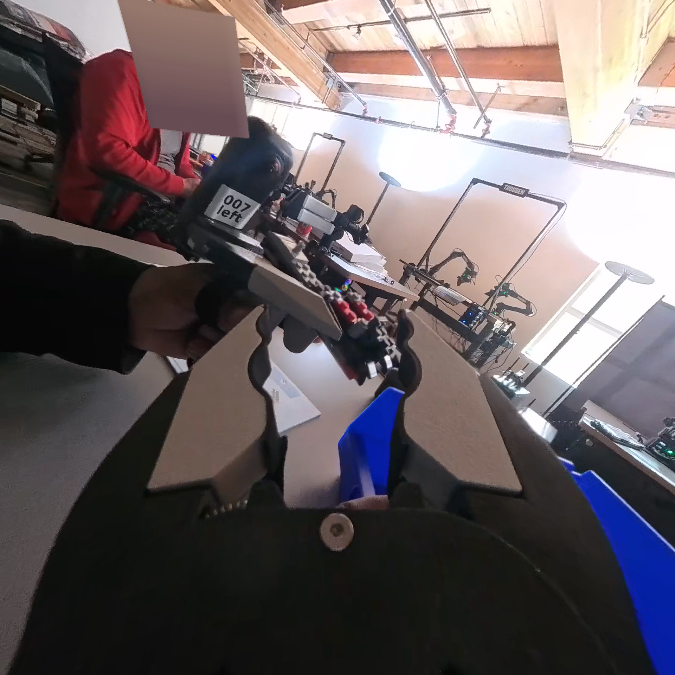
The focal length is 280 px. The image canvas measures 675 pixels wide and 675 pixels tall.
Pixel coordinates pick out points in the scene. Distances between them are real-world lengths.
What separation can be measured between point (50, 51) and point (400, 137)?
4.678 m

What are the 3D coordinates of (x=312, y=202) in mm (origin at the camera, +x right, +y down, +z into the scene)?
(-115, -610, 1278)

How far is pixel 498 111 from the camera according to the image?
3.509 metres

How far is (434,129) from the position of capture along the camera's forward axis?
159.37 inches

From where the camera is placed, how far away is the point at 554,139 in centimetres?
329.2

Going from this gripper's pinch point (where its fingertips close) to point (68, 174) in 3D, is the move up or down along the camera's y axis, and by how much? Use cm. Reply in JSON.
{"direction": "up", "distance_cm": 55.2}

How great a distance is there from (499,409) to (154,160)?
1.507 m

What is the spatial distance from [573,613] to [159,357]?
335mm

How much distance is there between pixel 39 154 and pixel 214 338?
420.7 centimetres

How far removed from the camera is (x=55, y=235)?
0.395 m

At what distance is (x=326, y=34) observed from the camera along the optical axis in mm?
4610

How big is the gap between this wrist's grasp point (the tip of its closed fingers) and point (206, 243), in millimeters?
94

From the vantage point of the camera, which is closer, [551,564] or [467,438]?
[551,564]

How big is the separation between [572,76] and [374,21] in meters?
2.986

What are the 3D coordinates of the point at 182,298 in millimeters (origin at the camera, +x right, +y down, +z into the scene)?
(-112, -28, 204)

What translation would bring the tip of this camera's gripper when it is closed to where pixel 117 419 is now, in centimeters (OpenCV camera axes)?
(-16.8, 7.8, 6.5)

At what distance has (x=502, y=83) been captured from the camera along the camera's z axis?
322.4 cm

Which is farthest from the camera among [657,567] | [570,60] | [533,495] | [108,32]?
[108,32]

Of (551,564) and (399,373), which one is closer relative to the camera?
(551,564)

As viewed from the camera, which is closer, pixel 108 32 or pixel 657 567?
pixel 657 567

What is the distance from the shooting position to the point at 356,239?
1500mm

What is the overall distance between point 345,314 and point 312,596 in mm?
134

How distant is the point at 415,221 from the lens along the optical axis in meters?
4.311

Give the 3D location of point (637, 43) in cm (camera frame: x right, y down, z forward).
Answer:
(221.9, -217.2, 209.2)

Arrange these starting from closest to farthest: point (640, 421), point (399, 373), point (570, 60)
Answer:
point (399, 373), point (570, 60), point (640, 421)

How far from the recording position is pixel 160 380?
26.9 centimetres

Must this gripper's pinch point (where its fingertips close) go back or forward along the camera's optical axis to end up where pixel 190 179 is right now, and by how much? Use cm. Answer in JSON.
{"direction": "forward", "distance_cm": 109.0}
